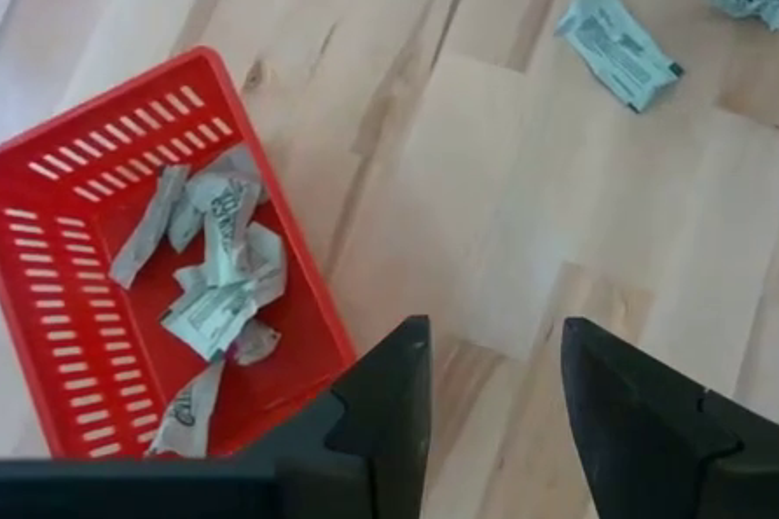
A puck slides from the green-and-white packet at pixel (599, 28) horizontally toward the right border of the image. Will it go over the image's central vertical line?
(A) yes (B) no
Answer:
B
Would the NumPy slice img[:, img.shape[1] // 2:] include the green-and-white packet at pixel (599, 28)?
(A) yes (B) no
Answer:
A
